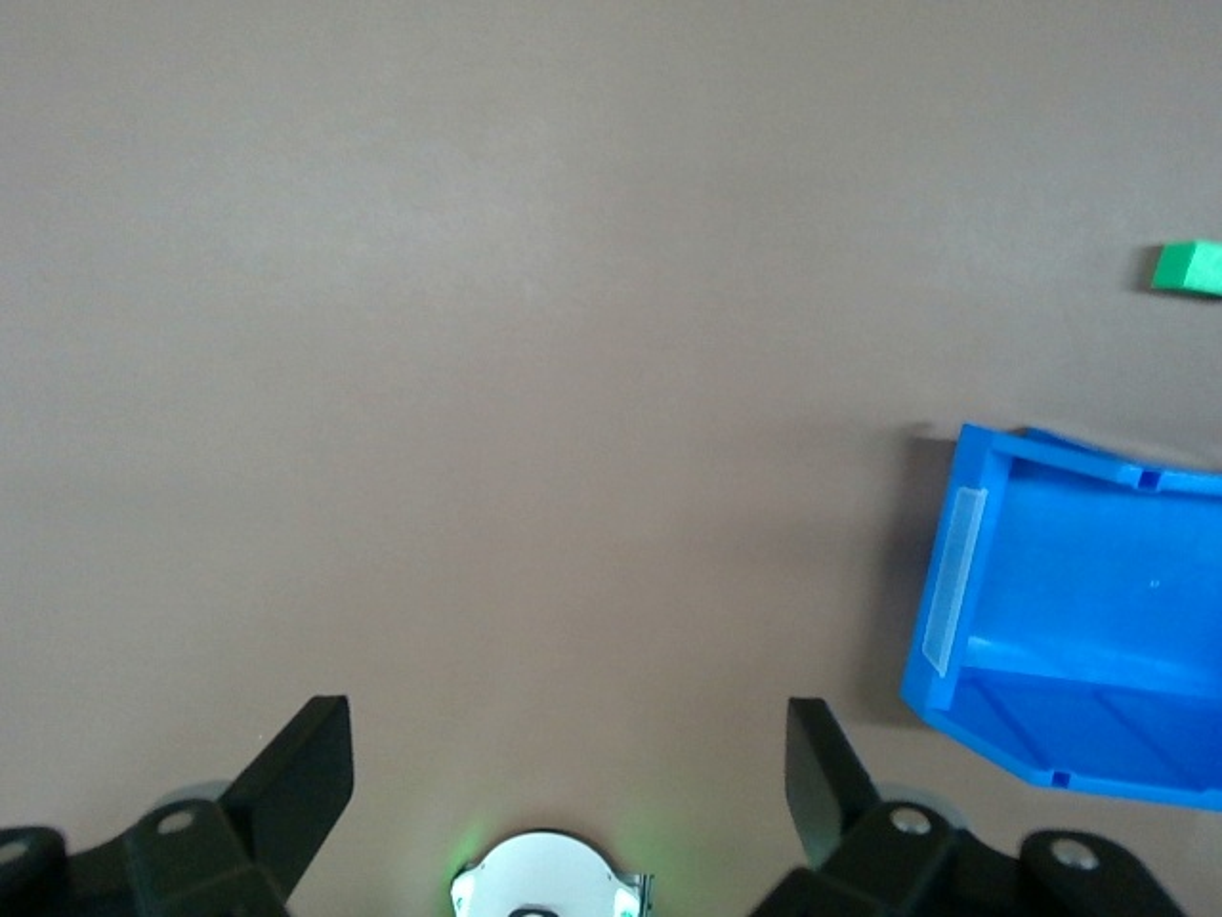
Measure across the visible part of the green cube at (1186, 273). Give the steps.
Real size ~ 3.7 cm
Edges: (1186, 241), (1186, 291)
Apparent size = 291 - 241 = 50 px
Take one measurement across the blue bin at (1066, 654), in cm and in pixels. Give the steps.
Real size ~ 24.4 cm
Edges: (1056, 785), (1105, 452)
Apparent size = sqrt((1105 - 1056)**2 + (785 - 452)**2) = 337 px
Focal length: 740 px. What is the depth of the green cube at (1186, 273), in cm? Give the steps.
Depth = focal length * real size / apparent size = 740 * 3.7 / 50 = 54.8 cm
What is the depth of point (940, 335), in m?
0.602
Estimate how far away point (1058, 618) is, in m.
0.646
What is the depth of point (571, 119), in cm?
58.4
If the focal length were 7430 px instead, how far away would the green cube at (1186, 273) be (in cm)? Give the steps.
Depth = focal length * real size / apparent size = 7430 * 3.7 / 50 = 549.8 cm
